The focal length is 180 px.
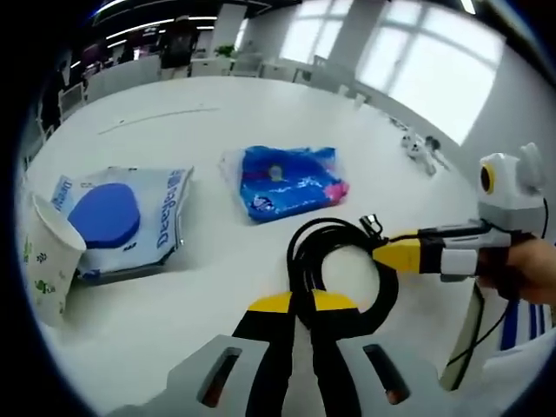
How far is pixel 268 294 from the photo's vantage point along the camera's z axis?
0.410 ft

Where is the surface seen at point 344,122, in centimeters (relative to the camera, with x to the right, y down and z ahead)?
(14.5, -27.9, 50.2)

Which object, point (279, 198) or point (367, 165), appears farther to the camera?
point (367, 165)

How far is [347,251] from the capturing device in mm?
173

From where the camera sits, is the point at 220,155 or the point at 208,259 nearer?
the point at 208,259

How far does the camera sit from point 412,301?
0.151 m

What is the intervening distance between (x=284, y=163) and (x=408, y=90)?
2306 millimetres

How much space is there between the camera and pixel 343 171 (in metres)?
0.278

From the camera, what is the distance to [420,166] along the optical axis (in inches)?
19.17

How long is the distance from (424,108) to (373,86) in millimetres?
763

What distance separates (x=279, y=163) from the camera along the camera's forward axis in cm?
19.6

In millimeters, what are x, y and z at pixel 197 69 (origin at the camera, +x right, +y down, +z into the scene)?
(-1465, -2131, 1791)

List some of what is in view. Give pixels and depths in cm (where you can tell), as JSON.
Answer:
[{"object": "blue tissue pack", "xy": [288, 181], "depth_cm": 20.3}, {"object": "coiled black cable", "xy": [340, 261]}, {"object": "white table", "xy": [261, 114], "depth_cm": 36.0}]

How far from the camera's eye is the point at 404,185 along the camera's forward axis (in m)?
0.330

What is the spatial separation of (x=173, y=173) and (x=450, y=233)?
285 mm

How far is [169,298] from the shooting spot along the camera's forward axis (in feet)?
0.319

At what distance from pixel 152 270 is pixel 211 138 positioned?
21.1 centimetres
